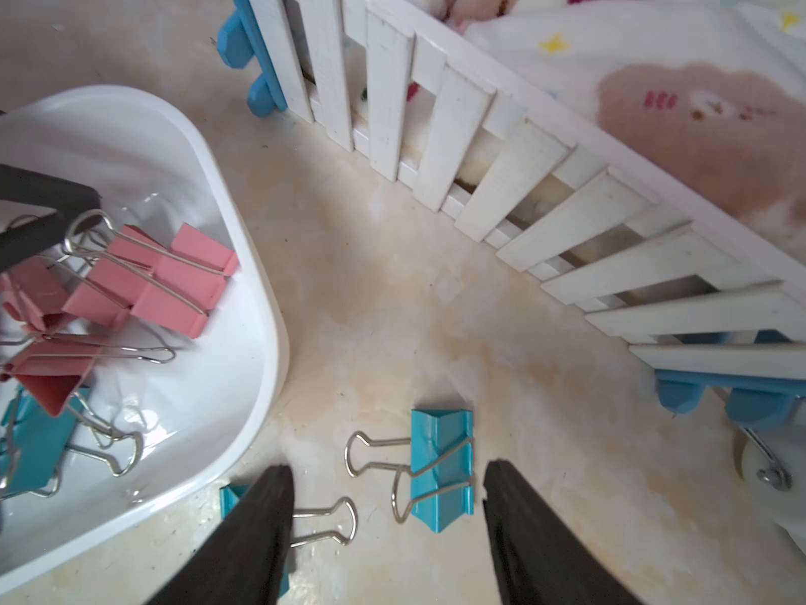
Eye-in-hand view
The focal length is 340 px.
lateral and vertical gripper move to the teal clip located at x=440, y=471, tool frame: 2.7 cm right, 6.0 cm down
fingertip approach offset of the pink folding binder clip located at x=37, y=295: 9.3 cm
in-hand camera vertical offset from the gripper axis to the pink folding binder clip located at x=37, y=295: 1.1 cm up
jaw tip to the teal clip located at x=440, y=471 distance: 8.5 cm
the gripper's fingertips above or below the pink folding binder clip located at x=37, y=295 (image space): below
